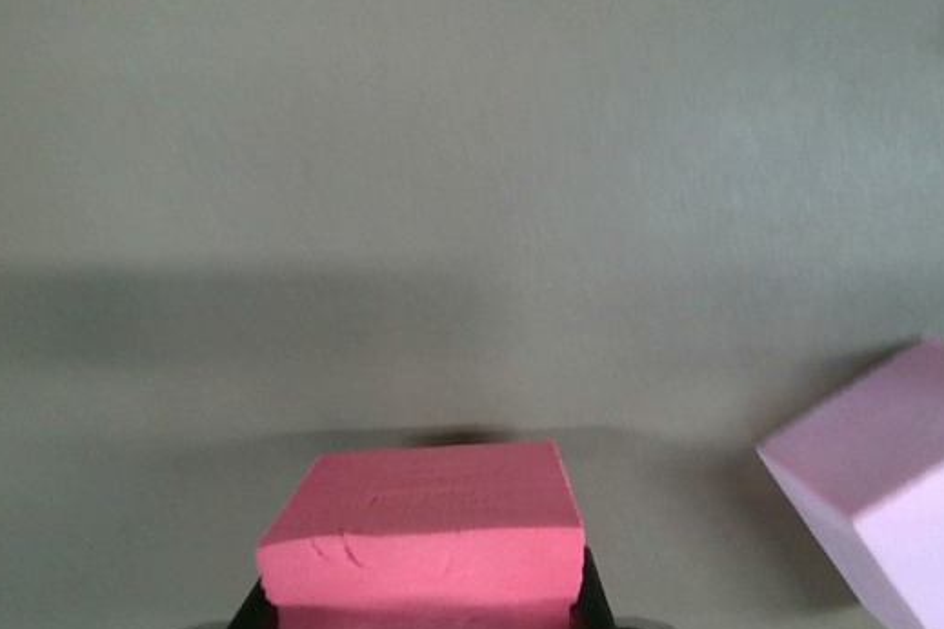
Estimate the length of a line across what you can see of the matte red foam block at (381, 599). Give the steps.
Real size ≈ 5.7 cm
Edge pixels: (270, 599), (575, 599)
Apparent size = 575 − 270 = 305 px
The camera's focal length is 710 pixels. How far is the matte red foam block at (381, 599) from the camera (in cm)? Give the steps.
Depth = focal length × real size ÷ apparent size = 710 × 5.7 ÷ 305 = 13.3 cm
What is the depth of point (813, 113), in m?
0.203
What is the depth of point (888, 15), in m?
0.199
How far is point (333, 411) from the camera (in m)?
0.215
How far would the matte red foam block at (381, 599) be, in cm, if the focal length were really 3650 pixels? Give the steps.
Depth = focal length × real size ÷ apparent size = 3650 × 5.7 ÷ 305 = 68.2 cm
